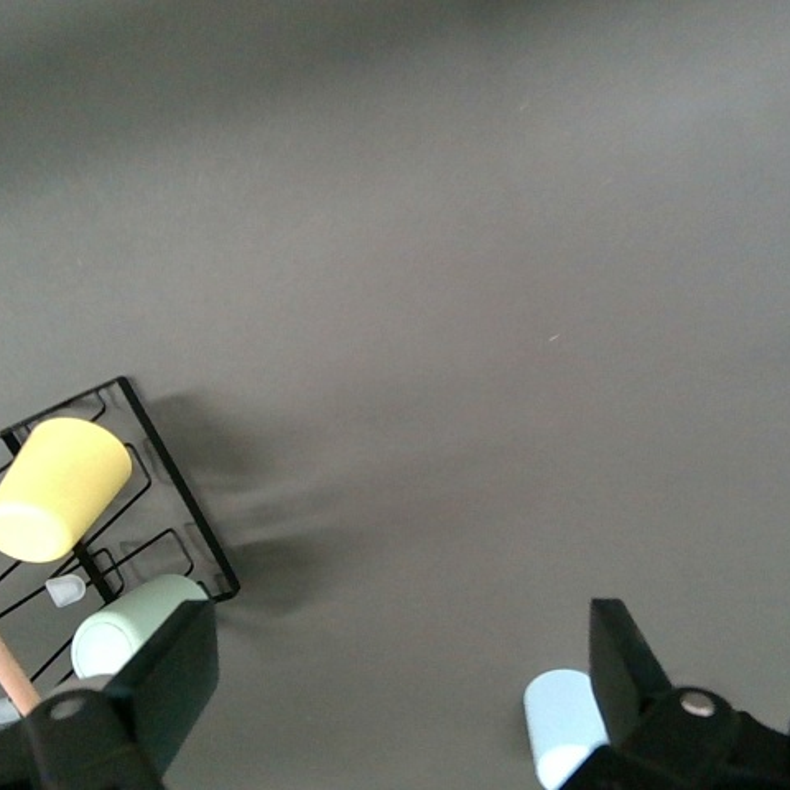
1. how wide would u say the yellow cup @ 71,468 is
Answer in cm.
7.0
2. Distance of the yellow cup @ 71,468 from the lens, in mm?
452
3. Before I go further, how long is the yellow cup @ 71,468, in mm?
109
